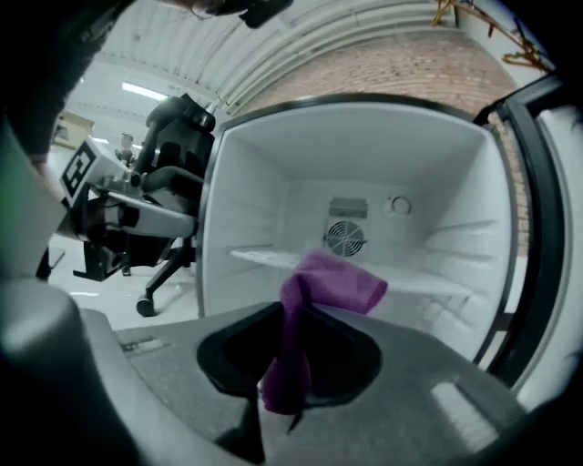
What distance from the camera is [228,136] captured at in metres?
0.183

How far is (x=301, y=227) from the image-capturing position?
34.9cm

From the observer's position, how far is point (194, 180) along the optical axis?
0.348 m

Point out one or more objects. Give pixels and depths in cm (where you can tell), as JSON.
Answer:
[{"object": "fan", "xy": [346, 239], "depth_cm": 29.6}, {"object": "cloth", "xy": [314, 296]}]

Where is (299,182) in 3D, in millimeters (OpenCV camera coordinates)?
(17, -139, 355)

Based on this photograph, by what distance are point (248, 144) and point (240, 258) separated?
21.1cm

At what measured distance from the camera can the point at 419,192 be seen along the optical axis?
23.9 cm

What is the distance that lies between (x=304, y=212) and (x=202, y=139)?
95.4 centimetres

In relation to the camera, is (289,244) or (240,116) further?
(289,244)

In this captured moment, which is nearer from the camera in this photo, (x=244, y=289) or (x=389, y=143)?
(x=389, y=143)

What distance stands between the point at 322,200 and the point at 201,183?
0.368m

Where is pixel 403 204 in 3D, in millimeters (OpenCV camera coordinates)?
(247, -67, 258)

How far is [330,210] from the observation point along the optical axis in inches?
12.80

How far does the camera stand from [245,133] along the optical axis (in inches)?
7.22

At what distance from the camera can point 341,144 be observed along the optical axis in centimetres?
18.3

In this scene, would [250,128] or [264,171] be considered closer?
[250,128]

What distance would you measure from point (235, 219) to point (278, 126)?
0.538ft

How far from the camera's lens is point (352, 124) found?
0.137 m
